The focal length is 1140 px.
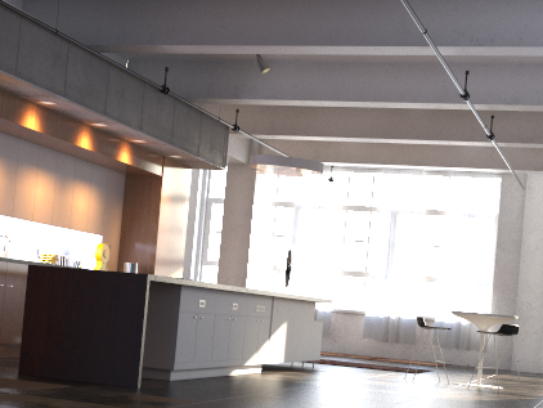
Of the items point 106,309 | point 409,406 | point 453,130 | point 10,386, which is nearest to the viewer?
point 10,386

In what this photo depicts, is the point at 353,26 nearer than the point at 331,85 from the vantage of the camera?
Yes

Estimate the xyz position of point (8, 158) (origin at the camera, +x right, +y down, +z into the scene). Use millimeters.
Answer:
(-2944, -505, 12636)

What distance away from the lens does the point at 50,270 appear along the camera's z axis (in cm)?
979

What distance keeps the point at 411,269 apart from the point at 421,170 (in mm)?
1976

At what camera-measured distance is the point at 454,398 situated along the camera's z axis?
12.0m

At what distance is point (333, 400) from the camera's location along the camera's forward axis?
10030mm

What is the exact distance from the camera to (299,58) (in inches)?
579

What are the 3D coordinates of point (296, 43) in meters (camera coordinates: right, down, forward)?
(0.25, -1.64, 11.85)

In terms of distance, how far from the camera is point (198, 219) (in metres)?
24.1

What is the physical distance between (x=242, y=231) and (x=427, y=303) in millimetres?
4320

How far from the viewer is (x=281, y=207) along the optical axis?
2375cm

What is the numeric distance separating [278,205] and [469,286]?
426cm

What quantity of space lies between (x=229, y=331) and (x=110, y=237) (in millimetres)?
3816

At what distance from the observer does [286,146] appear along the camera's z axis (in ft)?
68.4

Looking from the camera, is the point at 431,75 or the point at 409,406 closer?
the point at 409,406

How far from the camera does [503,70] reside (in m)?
14.2

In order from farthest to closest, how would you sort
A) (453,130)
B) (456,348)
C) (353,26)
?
(456,348), (453,130), (353,26)

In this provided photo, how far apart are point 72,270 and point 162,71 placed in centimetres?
618

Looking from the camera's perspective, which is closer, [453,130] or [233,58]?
[233,58]

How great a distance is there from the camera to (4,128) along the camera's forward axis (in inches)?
476

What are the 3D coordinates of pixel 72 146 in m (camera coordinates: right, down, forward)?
(-2.30, -0.67, 13.13)

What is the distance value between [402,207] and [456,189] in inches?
43.6
